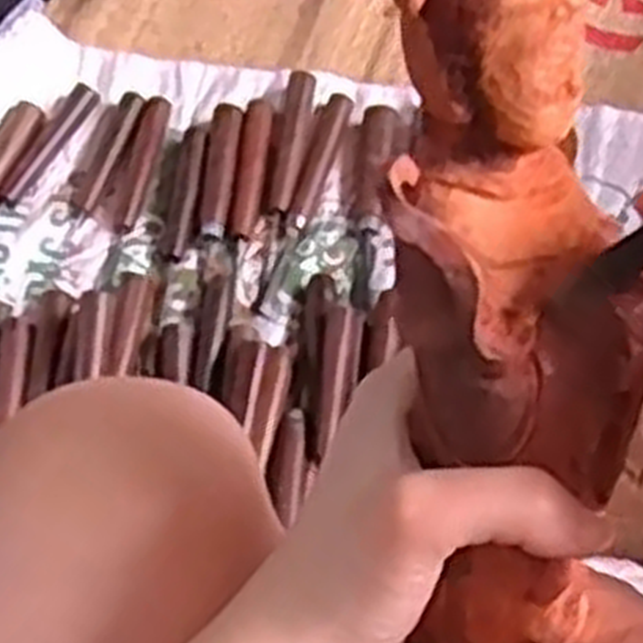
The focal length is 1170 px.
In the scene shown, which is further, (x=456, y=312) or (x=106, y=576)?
(x=106, y=576)

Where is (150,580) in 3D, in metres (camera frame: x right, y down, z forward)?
(-0.052, 0.079, 0.360)

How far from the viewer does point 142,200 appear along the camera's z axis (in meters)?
0.848

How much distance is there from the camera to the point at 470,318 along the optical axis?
0.274m

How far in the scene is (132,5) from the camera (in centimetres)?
94.9

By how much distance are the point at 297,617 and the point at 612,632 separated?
0.351ft

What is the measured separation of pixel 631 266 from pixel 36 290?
1.992ft

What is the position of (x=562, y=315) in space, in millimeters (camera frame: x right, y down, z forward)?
(58, -2, 277)

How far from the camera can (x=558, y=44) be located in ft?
0.887

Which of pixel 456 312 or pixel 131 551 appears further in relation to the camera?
pixel 131 551

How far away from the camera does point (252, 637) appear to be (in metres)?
0.304

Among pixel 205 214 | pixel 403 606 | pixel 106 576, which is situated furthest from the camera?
pixel 205 214

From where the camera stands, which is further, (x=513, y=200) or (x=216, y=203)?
(x=216, y=203)

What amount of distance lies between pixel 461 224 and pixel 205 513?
0.476 feet

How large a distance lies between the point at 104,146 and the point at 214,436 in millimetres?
518

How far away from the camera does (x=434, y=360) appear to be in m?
0.288

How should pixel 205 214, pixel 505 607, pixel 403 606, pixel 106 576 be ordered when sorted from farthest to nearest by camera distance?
pixel 205 214
pixel 106 576
pixel 505 607
pixel 403 606

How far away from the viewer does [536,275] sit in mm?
284

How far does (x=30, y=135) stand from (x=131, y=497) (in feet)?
1.813

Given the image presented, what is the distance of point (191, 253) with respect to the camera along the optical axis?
2.705 ft

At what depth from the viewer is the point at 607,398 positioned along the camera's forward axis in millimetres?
289

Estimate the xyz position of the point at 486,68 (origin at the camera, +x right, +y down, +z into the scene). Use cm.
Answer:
(3.8, -5.8, 27.1)

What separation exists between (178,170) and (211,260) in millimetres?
79
